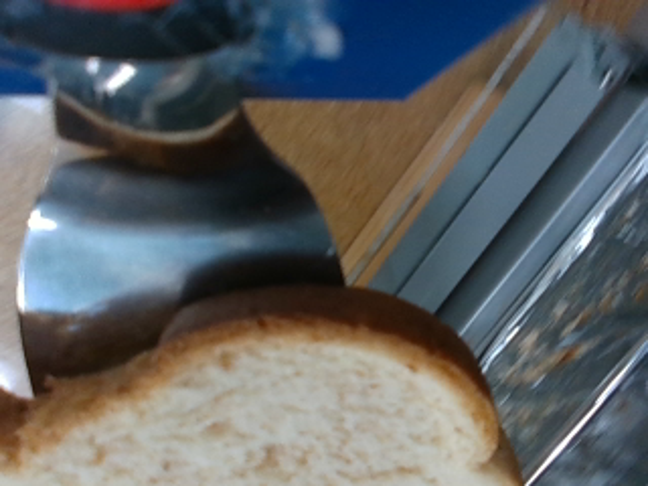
### Say the depth of the spot at pixel (x=379, y=154).
0.246 m

### Depth reading at the spot at pixel (x=318, y=146)?
0.240 m

### Which lies at a shorter distance from the camera: the spot at pixel (x=11, y=239) or the spot at pixel (x=499, y=221)?
The spot at pixel (x=499, y=221)

### Straight-line distance, the spot at pixel (x=450, y=217) to the spot at pixel (x=466, y=270)?
0.017 m

### What's the z-distance of the spot at pixel (x=450, y=217) from the camera?
0.187 m

